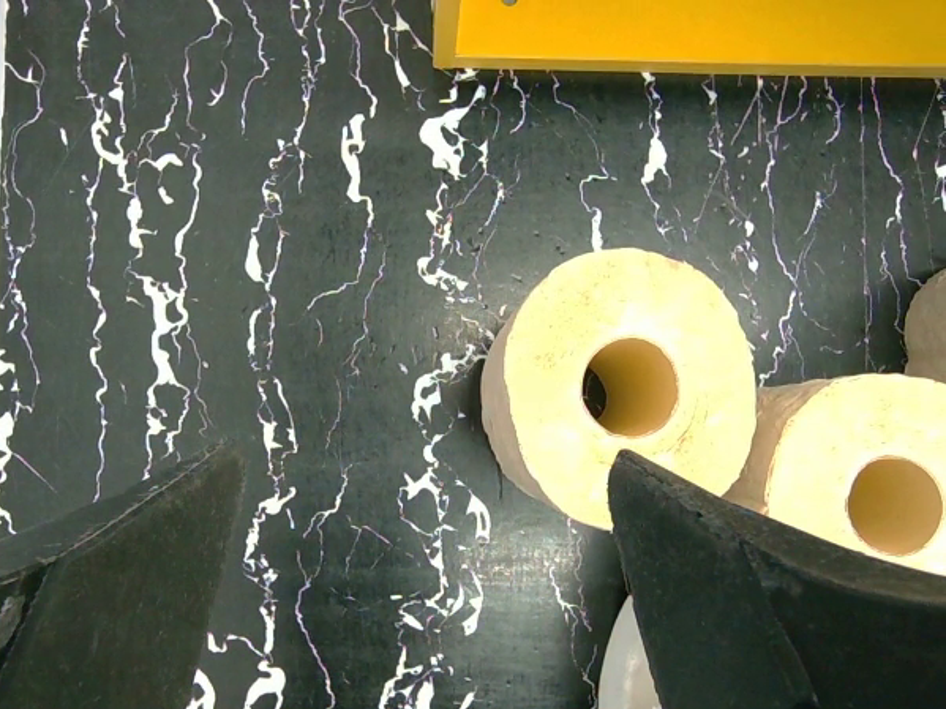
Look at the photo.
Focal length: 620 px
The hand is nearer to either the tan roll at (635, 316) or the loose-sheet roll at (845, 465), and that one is the tan roll.
